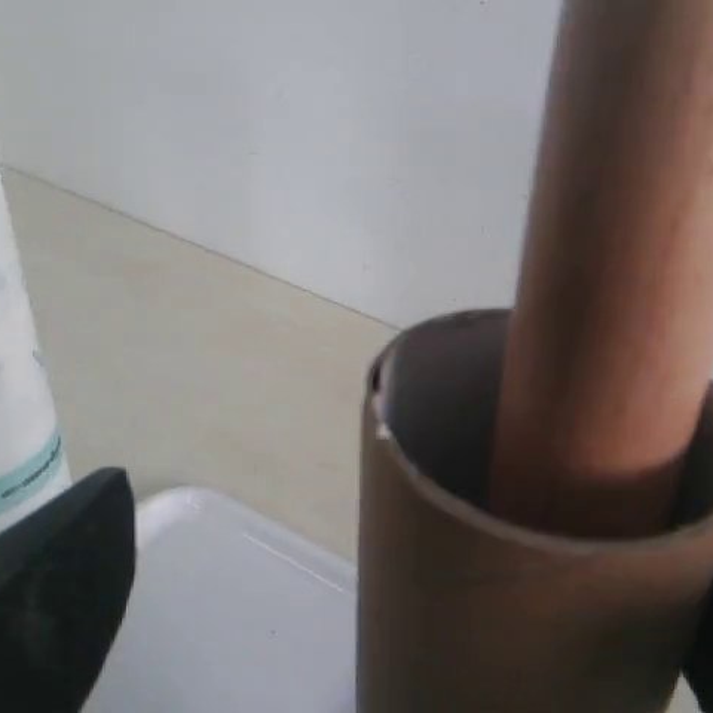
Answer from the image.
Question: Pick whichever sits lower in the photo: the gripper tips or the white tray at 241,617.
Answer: The white tray at 241,617

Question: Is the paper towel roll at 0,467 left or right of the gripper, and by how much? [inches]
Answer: 7.4 inches left

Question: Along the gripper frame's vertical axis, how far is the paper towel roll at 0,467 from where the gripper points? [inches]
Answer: 4.4 inches down

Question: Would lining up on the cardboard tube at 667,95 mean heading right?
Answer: Yes

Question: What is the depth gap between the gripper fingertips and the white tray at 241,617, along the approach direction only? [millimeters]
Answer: 202 millimeters

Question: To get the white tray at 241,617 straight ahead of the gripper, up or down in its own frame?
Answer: Down

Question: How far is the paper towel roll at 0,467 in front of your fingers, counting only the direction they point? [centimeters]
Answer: 20.2 centimeters

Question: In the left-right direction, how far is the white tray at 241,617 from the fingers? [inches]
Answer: 3.2 inches left

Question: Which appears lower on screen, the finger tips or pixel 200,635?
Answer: Pixel 200,635

